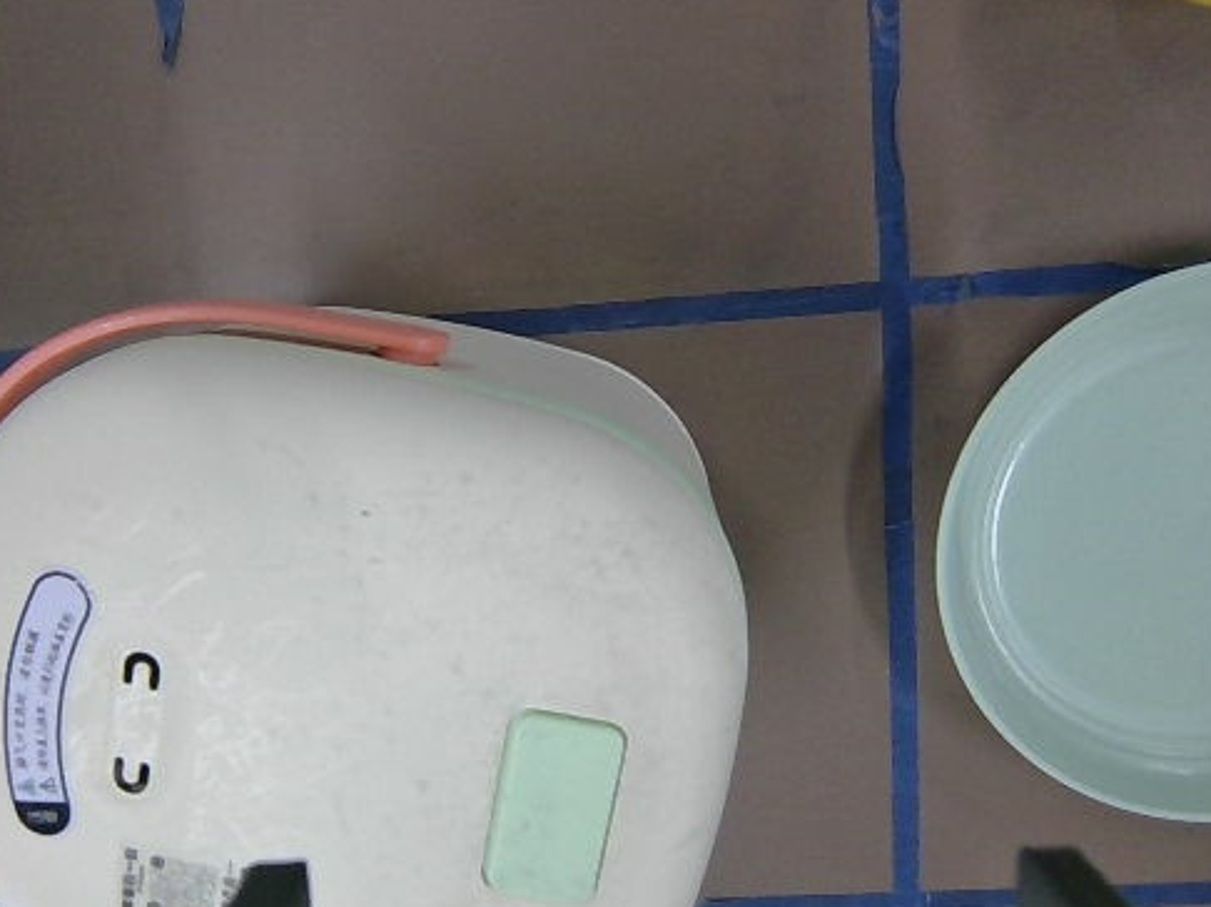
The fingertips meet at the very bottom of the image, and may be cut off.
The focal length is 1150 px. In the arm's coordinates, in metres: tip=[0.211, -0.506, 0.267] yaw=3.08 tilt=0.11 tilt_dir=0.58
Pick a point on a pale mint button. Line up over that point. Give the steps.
Pale mint button: pixel (561, 758)
Going straight down, the gripper lands at: (664, 671)
Offset right in the picture ≈ -0.022 m
Offset up in the picture ≈ -0.019 m
Picture right, in the arm's axes = (cos(yaw), sin(yaw)) = (cos(3.08), sin(3.08)) = (-0.998, 0.062)
Picture up, in the arm's axes = (-sin(yaw), cos(yaw)) = (-0.062, -0.998)
Move = offset right * picture right + offset up * picture up = -0.022 * (-0.998, 0.062) + (-0.019) * (-0.062, -0.998) = (0.023, 0.018) m
Target = tip + move = (0.211, -0.506) + (0.023, 0.018) = (0.234, -0.488) m
Length of the move = sqrt(0.023^2 + 0.018^2) = 0.029 m
Lined up to begin with (within 0.02 m)? 0.029 >= 0.02, so no
